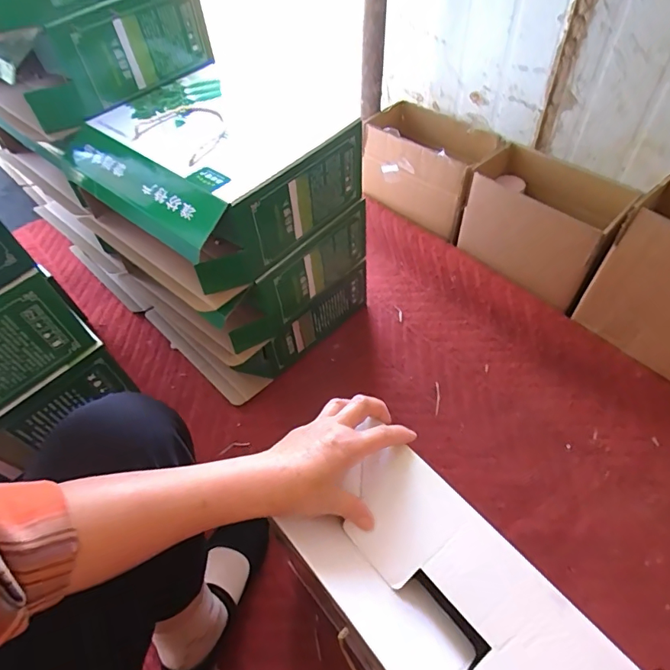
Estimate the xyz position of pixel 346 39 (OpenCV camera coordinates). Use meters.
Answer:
(0.032, -0.808, 1.247)

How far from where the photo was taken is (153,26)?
761 mm

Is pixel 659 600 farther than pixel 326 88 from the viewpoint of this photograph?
No

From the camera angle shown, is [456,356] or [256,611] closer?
[256,611]

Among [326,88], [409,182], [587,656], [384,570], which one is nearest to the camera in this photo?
[587,656]

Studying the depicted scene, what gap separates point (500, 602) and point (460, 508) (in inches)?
2.90

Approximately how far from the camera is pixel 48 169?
0.884m

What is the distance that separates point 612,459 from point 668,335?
0.225 metres

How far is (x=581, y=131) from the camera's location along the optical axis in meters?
0.830

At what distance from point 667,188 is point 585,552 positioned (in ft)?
1.949

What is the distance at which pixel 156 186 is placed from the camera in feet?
2.069

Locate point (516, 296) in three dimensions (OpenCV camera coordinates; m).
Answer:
(0.367, -0.078, 0.924)

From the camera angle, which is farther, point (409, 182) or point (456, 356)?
point (409, 182)

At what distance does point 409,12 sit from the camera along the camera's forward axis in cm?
96.9

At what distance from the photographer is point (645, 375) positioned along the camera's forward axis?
814 millimetres

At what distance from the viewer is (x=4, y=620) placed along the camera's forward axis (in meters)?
0.281

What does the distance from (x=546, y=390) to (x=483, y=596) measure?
1.918 feet

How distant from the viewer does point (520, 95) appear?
89.2 cm

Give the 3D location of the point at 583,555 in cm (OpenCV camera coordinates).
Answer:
(36.9, 32.8, 67.7)

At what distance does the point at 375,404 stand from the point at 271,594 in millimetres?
426

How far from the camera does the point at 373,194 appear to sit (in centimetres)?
115.1

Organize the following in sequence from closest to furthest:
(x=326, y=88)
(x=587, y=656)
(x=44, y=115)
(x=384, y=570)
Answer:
(x=587, y=656), (x=384, y=570), (x=44, y=115), (x=326, y=88)

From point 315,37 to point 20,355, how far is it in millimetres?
1057
